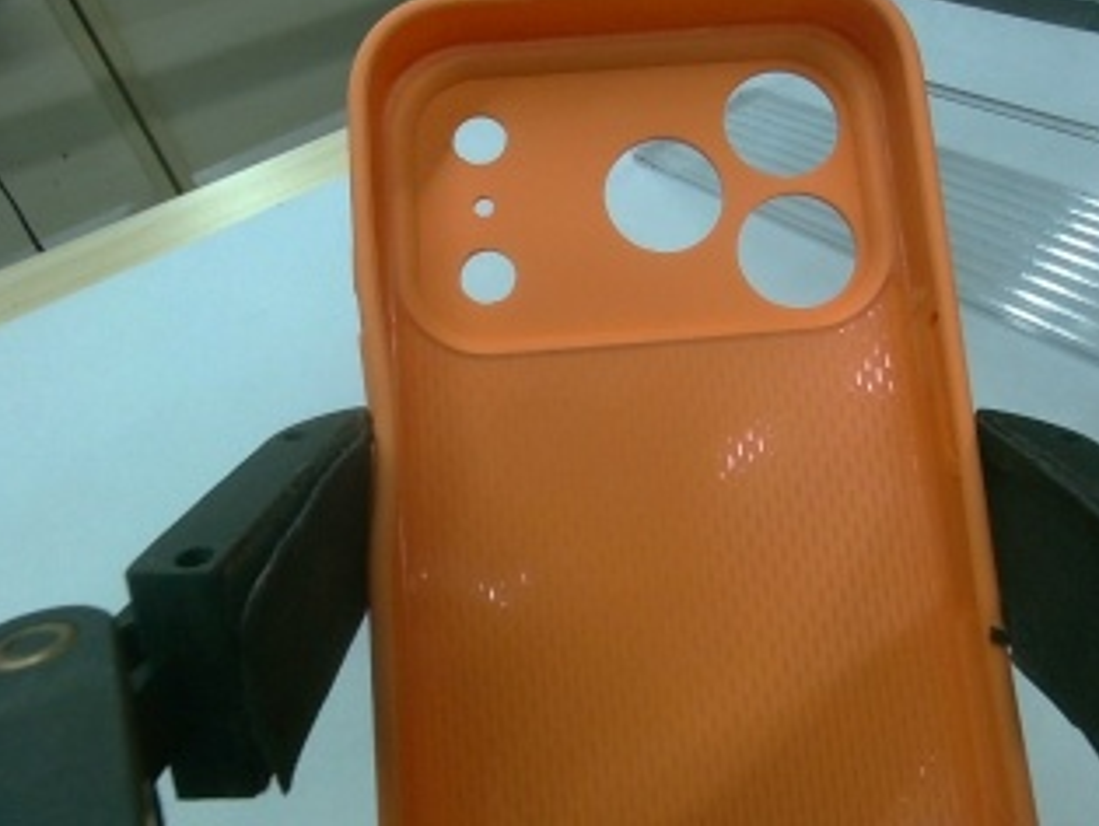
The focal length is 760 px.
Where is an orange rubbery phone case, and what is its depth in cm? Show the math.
Pixel: (684, 586)
Edge pixels: (376, 423), (967, 396)
Size in pixels = √((967 − 376)² + (423 − 396)²) = 592 px
Real size ≈ 6.6 cm
Distance = focal length × real size / size in pixels = 760 × 6.6 / 592 = 8.5 cm
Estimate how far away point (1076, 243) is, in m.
0.28
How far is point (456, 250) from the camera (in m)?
0.09
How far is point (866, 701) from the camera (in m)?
0.09
